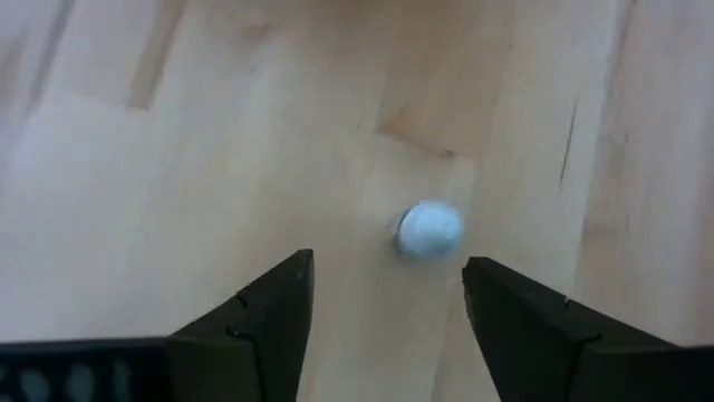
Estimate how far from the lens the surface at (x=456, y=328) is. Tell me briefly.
Relative to the camera, the surface at (x=456, y=328) sits at a depth of 0.136 metres.

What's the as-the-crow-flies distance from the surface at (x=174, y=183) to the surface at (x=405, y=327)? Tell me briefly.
The 3D distance between the surface at (x=174, y=183) and the surface at (x=405, y=327) comes to 0.104 metres.

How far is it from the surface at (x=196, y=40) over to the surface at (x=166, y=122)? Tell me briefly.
Going straight from the surface at (x=196, y=40) to the surface at (x=166, y=122) covers 0.036 metres.

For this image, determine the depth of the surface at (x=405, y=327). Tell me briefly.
Looking through the camera, the surface at (x=405, y=327) is about 0.135 metres away.

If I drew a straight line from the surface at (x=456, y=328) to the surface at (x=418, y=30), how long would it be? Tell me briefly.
The real-world distance between the surface at (x=456, y=328) and the surface at (x=418, y=30) is approximately 0.120 metres.

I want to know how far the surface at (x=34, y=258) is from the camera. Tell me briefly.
The range from the camera to the surface at (x=34, y=258) is 0.133 metres.

